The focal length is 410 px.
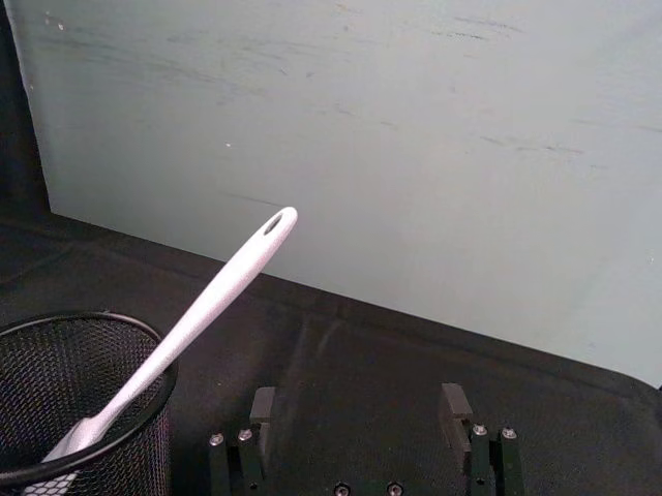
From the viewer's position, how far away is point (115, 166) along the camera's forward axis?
796 millimetres

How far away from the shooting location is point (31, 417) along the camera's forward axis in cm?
19.5

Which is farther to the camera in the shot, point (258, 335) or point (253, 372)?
point (258, 335)

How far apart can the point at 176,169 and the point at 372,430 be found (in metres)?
0.638

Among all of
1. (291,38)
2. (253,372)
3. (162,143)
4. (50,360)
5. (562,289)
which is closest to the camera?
(50,360)

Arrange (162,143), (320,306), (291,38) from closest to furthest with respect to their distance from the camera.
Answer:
(320,306) → (291,38) → (162,143)

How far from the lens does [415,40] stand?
0.576 meters

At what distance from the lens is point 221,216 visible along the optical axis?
78.3cm

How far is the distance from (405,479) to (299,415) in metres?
0.082

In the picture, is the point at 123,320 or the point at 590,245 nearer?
the point at 123,320

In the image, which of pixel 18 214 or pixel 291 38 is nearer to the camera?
pixel 18 214

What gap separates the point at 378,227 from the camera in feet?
2.340

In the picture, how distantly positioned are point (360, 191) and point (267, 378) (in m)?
0.440

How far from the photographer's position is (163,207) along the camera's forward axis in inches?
31.79

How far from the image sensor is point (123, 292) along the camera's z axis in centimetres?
36.9

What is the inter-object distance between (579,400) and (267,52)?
1.995 feet

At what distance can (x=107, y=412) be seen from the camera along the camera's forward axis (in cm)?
16.4

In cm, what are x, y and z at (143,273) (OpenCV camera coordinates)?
(-18.3, 2.4, 39.6)

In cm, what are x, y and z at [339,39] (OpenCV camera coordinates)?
(1.4, -31.0, 60.0)

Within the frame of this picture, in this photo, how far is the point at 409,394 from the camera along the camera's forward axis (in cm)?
31.6

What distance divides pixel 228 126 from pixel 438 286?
18.33 inches

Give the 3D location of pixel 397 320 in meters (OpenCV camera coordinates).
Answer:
(0.064, 0.069, 0.388)

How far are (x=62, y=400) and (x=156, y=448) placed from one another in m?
0.066
